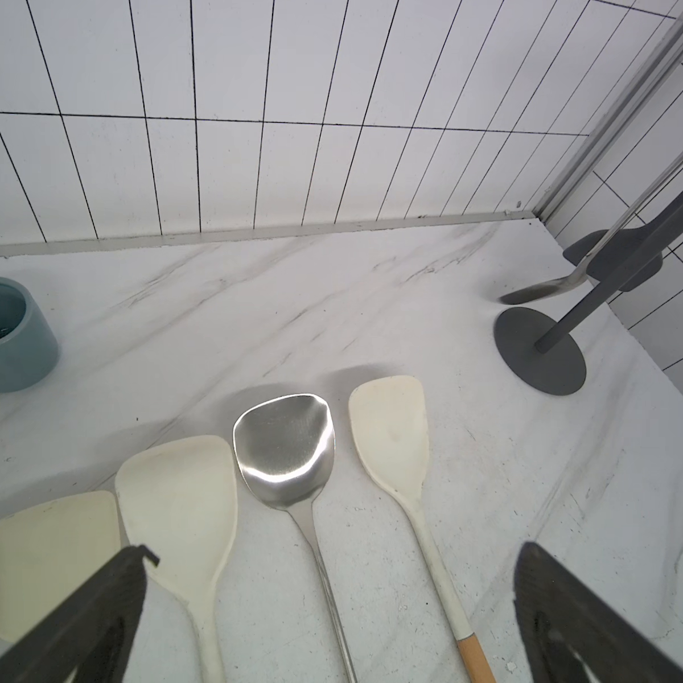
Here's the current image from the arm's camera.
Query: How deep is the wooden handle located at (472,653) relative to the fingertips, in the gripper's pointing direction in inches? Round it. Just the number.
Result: 5
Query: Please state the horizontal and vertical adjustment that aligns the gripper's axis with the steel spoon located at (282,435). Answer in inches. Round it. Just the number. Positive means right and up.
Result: [-1, -6]
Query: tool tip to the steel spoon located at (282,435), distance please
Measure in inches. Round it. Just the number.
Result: 11
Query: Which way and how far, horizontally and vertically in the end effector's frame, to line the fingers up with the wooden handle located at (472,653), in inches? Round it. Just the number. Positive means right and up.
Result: [5, -11]
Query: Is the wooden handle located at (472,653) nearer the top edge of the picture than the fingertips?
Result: no
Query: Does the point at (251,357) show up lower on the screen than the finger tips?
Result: no
